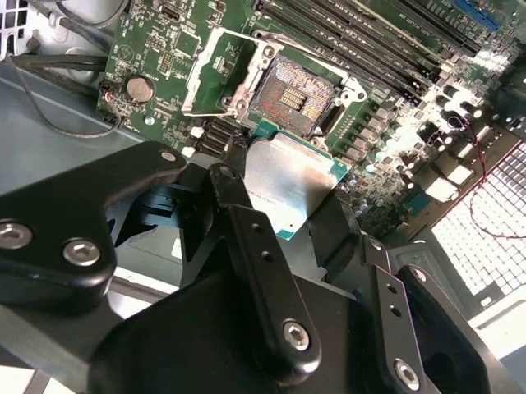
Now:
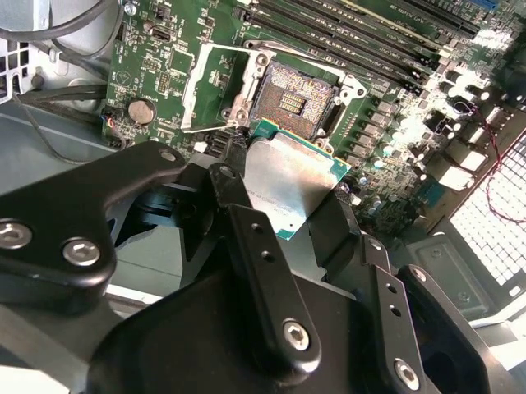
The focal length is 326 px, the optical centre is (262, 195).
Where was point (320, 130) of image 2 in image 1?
[318, 128]
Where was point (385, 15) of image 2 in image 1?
[394, 22]
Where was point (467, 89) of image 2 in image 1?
[461, 105]
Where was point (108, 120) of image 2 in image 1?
[105, 94]
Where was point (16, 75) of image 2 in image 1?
[11, 35]
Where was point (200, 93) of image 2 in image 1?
[203, 78]
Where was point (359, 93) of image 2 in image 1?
[359, 97]
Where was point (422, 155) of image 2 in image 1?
[412, 164]
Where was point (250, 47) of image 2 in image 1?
[258, 37]
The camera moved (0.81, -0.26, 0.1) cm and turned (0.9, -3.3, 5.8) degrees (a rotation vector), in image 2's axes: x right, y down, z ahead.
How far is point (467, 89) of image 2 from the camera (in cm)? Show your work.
Match in image 1: (461, 105)
Lens distortion: small
Corrected for the turn = (461, 105) rotated by (-0.9, 3.3, -5.8) degrees = (476, 86)
Parallax in x = 476 - 467 = 9 px, too small to triangulate
Estimated depth: about 25.5 cm
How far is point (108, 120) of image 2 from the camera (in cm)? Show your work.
Match in image 1: (105, 94)
Lens distortion: small
Corrected for the turn = (105, 94) rotated by (-0.9, 3.3, -5.8) degrees = (119, 117)
Parallax in x = 119 - 108 = 11 px
Pixels from centre = 119 - 262 = -143 px
Depth = (focal length * move right - pixels from centre * move ahead) / parallax = (326 * 0.81 - (-143) * 0.1) / 11 = (264.06 - (-14.3)) / 11 = 278.36 / 11 = 25.3 cm
